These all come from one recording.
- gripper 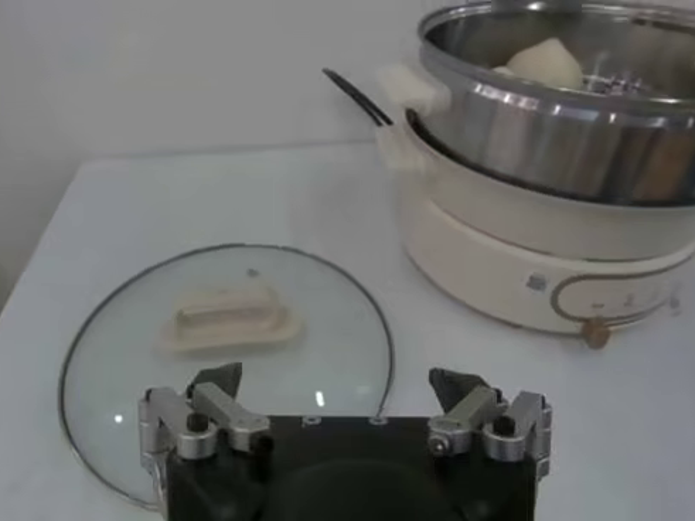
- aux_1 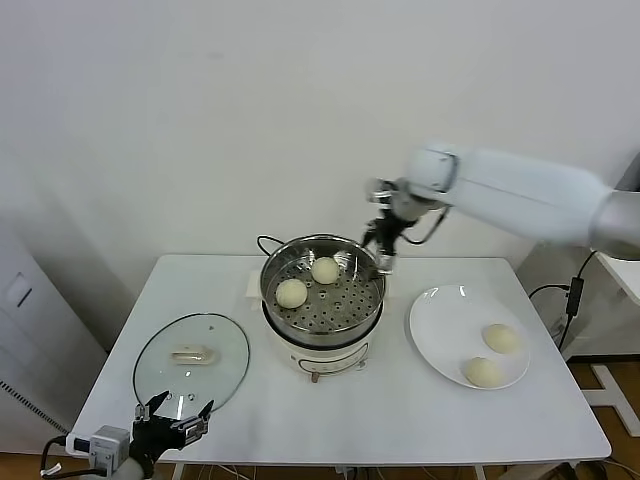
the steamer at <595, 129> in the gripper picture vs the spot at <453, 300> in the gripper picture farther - The spot at <453, 300> in the gripper picture
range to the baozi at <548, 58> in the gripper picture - 18 inches
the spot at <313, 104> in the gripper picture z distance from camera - 26 inches
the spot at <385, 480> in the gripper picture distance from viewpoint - 5 inches
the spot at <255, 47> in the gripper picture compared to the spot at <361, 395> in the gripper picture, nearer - The spot at <361, 395> in the gripper picture
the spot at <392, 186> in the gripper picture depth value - 25 inches
